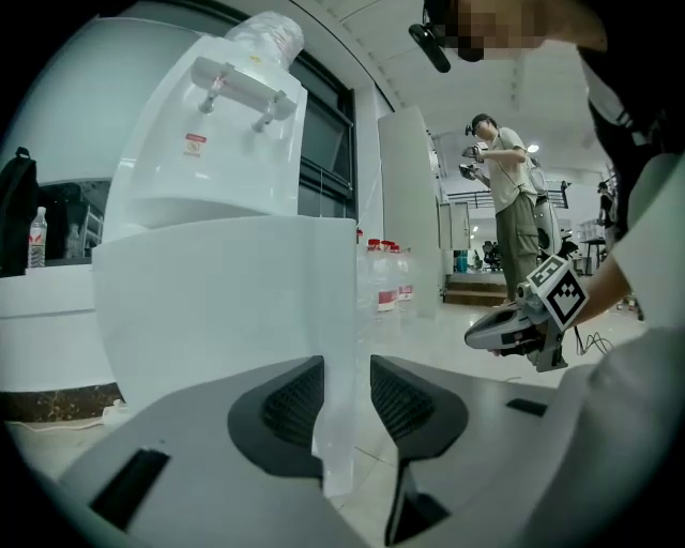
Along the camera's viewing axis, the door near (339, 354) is 0.107 meters out.
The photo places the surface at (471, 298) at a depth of 1.370 meters.
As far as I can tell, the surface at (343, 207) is 1.465 meters from the camera.
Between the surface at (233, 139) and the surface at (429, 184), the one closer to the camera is the surface at (233, 139).
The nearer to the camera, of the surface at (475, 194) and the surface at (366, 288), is the surface at (366, 288).
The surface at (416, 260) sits 1.118 meters from the camera.
